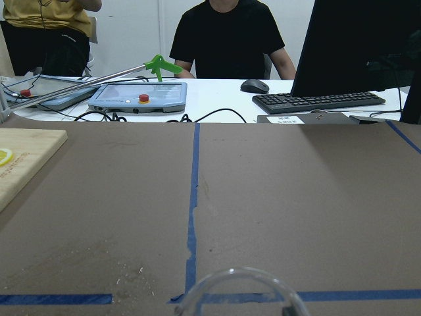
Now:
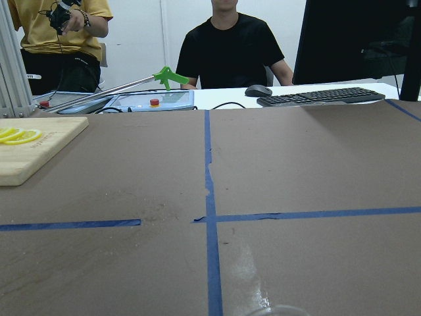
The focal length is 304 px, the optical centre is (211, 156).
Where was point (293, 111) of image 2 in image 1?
[290, 132]
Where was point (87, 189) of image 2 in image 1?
[57, 241]
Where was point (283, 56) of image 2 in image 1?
[283, 44]
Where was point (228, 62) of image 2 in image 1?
[225, 48]
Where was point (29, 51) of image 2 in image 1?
[12, 24]
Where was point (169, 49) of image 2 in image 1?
[164, 25]
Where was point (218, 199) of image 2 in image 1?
[199, 266]
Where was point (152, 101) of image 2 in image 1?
[141, 97]
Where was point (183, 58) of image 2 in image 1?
[177, 42]
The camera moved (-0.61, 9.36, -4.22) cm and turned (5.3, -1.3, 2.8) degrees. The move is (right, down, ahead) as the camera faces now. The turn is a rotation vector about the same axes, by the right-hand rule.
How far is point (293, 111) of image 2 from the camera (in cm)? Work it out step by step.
Match in image 1: (290, 132)
Lens distortion: small
Without the rotation = (290, 132) rotated by (-5.3, 1.3, -2.8) degrees = (297, 156)
Parallax in y = 156 − 111 = 45 px
Pixels from centre = 156 − 156 = 0 px
Depth = (focal length × move down − pixels from centre × move ahead) / parallax = (304 × 9.36 − 0 × (-4.22)) / 45 = (2845.44 − 0) / 45 = 2845.44 / 45 = 63.2 cm
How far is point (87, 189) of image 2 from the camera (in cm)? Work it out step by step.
Match in image 1: (57, 241)
Lens distortion: small
Without the rotation = (57, 241) rotated by (-5.3, 1.3, -2.8) degrees = (66, 279)
Parallax in y = 279 − 189 = 90 px
Pixels from centre = 279 − 156 = 123 px
Depth = (focal length × move down − pixels from centre × move ahead) / parallax = (304 × 9.36 − 123 × (-4.22)) / 90 = (2845.44 − (-519.06)) / 90 = 3364.5 / 90 = 37.4 cm
